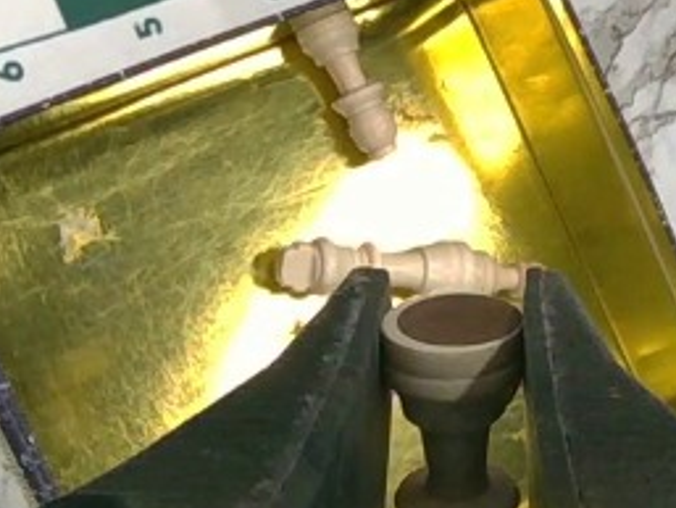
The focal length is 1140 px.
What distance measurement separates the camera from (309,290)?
31.3cm

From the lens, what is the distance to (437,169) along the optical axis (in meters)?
0.339

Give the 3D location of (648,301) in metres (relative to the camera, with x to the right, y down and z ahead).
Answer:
(0.091, 0.014, 0.326)

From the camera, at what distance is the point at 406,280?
0.317 meters

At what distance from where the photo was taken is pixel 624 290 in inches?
13.19

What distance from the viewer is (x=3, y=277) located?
0.294 meters

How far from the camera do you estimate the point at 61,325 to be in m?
0.298

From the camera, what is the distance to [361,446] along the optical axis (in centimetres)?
10.8

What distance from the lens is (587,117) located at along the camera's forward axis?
31.4cm

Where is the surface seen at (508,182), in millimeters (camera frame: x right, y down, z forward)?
(53, -22, 345)

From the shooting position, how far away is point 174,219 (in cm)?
31.0

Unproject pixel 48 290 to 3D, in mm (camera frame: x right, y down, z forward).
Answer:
(-70, 8, 298)

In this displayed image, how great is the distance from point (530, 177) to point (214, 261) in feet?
0.330
